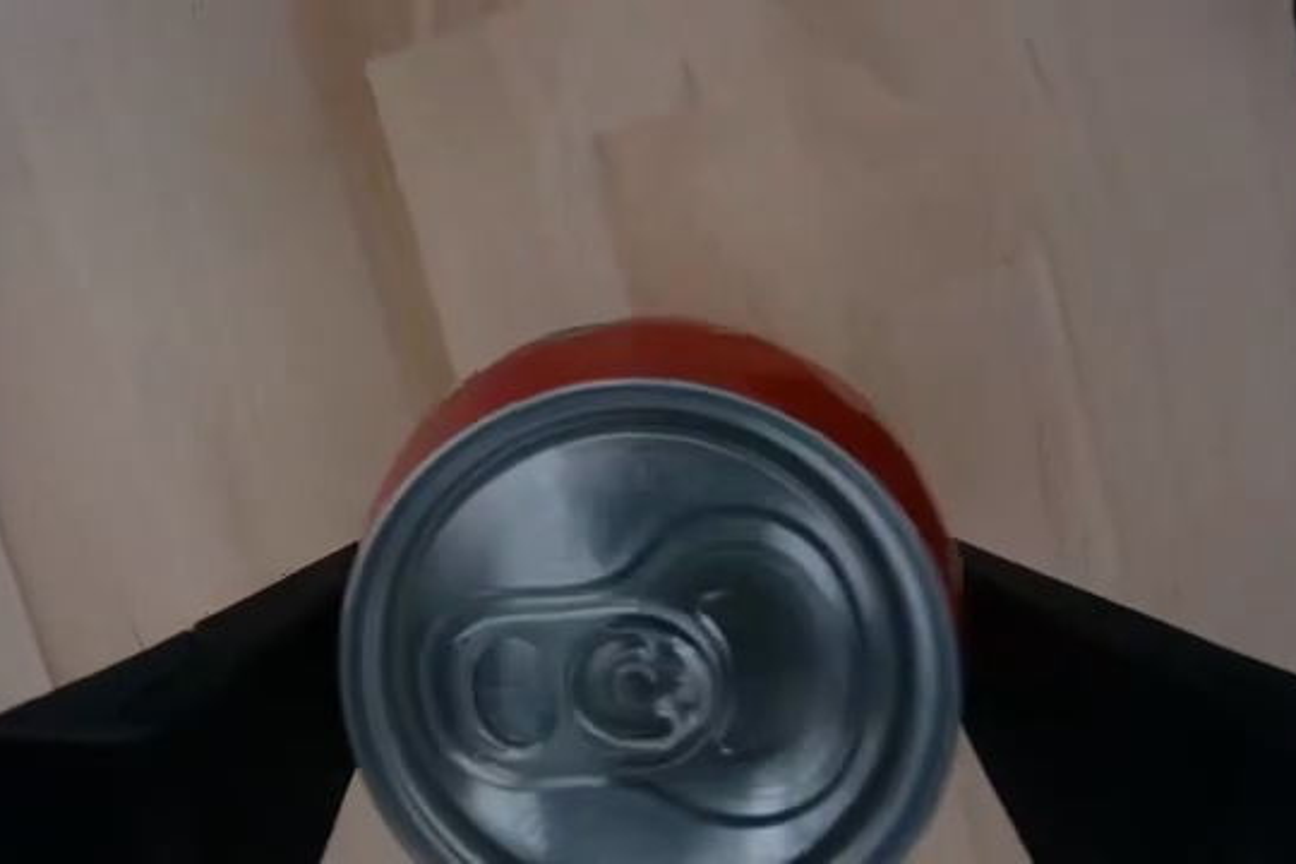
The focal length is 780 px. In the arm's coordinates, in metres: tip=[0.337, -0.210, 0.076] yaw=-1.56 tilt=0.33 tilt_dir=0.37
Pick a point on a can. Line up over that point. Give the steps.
Can: at (649, 646)
Going straight down, the gripper lands at: (669, 575)
Gap right in the image: about -0.001 m
Gap up in the image: about 0.001 m
Image right, in the arm's axes = (cos(yaw), sin(yaw)) = (cos(-1.56), sin(-1.56)) = (0.011, -1.000)
Image up, in the arm's axes = (-sin(yaw), cos(yaw)) = (1.000, 0.011)
Move = gap right * image right + gap up * image up = -0.001 * (0.011, -1.000) + 0.001 * (1.000, 0.011) = (0.001, 0.001) m
Goal = tip + move = (0.337, -0.210) + (0.001, 0.001) = (0.338, -0.209) m
Distance to move = sqrt(0.001^2 + 0.001^2) = 0.001 m
Lined up already (within 0.02 m)? 0.001 < 0.02, so yes
